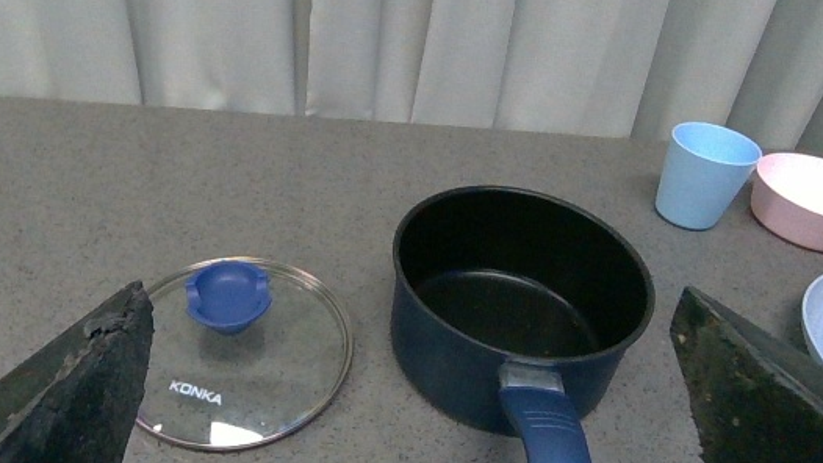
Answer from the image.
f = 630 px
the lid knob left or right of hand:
Left
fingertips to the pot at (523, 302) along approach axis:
30.1 cm
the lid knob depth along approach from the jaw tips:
25.0 cm
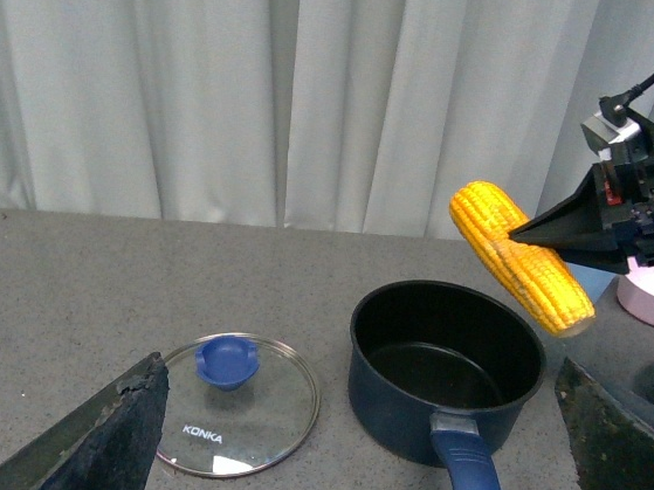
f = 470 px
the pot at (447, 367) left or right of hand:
Right
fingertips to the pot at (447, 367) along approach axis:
30.1 cm
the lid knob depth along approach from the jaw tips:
25.3 cm
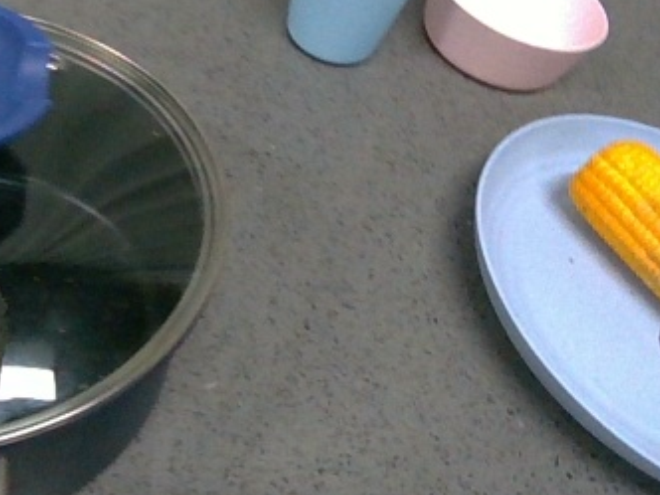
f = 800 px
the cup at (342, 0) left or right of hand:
Right
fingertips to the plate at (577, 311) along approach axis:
21.3 cm
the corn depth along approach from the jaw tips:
24.3 cm
